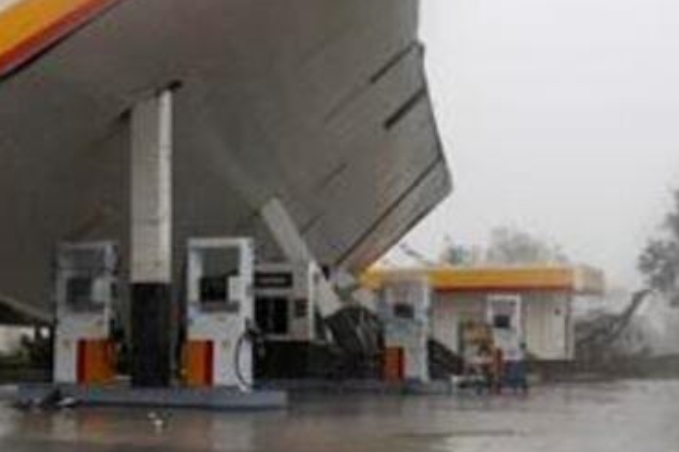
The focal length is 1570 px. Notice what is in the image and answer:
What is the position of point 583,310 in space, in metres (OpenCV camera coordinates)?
(10.09, 3.50, 64.62)

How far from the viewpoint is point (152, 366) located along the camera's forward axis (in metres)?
23.5

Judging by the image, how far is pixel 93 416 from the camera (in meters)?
21.1

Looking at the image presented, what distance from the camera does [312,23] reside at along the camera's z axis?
27.5 m

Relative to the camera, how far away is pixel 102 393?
23.6 metres

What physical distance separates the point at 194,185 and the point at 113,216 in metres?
3.54

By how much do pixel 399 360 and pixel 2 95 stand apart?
15313 millimetres

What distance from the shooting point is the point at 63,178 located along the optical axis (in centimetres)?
2627

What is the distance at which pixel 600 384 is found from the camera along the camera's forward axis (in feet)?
139

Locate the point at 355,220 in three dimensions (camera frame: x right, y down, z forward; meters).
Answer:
(0.48, -0.17, 47.98)

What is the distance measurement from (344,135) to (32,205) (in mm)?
12189

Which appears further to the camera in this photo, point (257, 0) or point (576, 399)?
point (576, 399)

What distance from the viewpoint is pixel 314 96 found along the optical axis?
32.5 m

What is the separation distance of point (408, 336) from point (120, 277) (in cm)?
922

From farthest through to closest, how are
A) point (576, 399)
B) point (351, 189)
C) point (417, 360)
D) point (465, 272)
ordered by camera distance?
1. point (465, 272)
2. point (351, 189)
3. point (417, 360)
4. point (576, 399)

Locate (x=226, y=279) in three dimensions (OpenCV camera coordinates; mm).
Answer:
(-1730, 816, 24101)

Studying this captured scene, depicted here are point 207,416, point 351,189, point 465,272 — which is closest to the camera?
point 207,416

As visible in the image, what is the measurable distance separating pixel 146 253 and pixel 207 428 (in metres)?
5.51

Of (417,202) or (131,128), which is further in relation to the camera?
(417,202)

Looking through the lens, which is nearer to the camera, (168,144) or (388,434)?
(388,434)

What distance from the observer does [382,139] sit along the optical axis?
41.3 metres

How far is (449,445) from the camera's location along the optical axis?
54.0ft

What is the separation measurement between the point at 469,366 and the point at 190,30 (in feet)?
59.4
